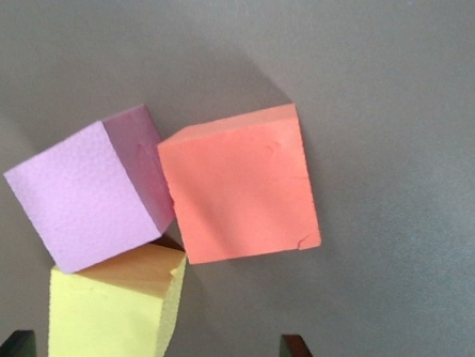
The vertical direction in the picture that takes the yellow block at pixel 113,309 to the orange block at pixel 235,172 is up.
In camera directions, the lilac-pink block at pixel 92,193 must be moved to the orange block at pixel 235,172 by 2.6 in to the right, 0.4 in up and 0.5 in back.
Relative to the yellow block at pixel 113,309, the gripper is on the right.
